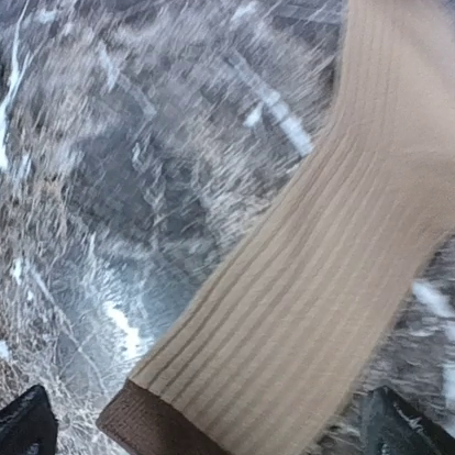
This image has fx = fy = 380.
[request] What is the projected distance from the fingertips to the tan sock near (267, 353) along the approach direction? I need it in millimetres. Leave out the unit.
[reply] 44
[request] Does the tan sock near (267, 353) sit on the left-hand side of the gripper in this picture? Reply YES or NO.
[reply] NO
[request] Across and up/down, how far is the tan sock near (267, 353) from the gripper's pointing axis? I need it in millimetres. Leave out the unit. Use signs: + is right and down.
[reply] [22, 20]
